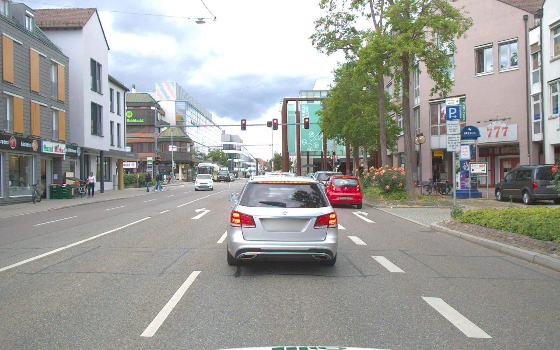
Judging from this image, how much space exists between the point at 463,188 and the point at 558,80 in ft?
29.9

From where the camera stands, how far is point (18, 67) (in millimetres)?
25137

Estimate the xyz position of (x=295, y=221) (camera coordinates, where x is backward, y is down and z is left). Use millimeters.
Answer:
(-7032, 704, -155)

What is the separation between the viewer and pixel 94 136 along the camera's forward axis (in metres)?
35.8

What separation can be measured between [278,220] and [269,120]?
38984 mm

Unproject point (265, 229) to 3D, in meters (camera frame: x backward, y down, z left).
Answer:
(-6.94, 0.80, 0.28)

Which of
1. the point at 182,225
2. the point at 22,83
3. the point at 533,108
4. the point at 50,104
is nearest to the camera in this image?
the point at 182,225

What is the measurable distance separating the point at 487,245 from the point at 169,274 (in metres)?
7.13

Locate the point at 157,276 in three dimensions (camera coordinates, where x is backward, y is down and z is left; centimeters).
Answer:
(-697, 147, 188)

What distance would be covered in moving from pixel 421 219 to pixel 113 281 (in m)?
12.0

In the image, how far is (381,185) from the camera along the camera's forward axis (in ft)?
84.7

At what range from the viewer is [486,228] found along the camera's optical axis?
1170cm

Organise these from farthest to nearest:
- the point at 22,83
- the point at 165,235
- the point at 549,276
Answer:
the point at 22,83 → the point at 165,235 → the point at 549,276

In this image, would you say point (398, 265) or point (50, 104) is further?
point (50, 104)

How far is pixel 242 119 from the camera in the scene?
149 ft

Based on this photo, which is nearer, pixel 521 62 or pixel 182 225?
pixel 182 225

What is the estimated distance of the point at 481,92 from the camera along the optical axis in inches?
1460

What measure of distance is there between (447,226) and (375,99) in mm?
23222

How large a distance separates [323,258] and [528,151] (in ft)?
107

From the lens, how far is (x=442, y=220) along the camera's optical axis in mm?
14998

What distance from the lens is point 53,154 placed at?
94.6ft

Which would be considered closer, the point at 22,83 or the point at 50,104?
the point at 22,83

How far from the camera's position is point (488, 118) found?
36671 millimetres
